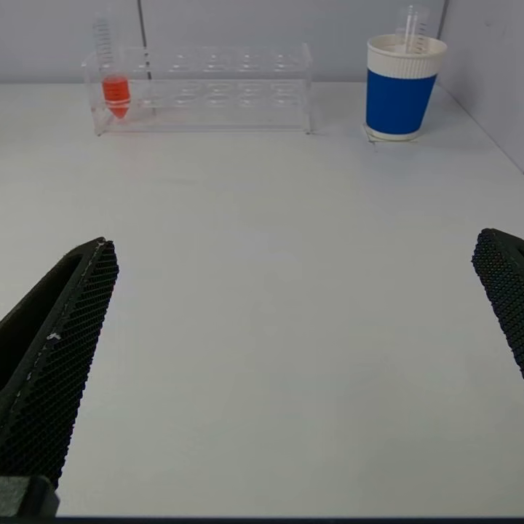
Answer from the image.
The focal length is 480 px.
Input: Is the measured width of the cup below 1.1 in? Return JSON.
Output: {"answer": false}
Input: Where the test tube at <412, 42> currently is, that's where the cup at <402, 71> should go; what's the move in the camera's left/right, up/down and forward/back directions? Answer in inches. Use signs: + is right and up and forward. Return JSON.
Output: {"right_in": 0.9, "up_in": 1.8, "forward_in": 1.6}
